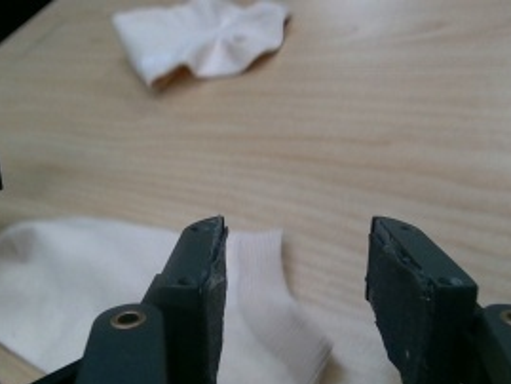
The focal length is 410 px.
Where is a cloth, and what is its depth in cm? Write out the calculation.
Location: (206, 37)
Edges: (125, 51), (283, 27)
Span in pixels = √((283 - 125)² + (51 - 27)²) = 160 px
Real span ≈ 11.1 cm
Depth = focal length · real span / span in pixels = 410 · 11.1 / 160 = 28.4 cm
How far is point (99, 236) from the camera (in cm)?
19.4
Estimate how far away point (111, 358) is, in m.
0.059
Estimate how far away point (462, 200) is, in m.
0.153
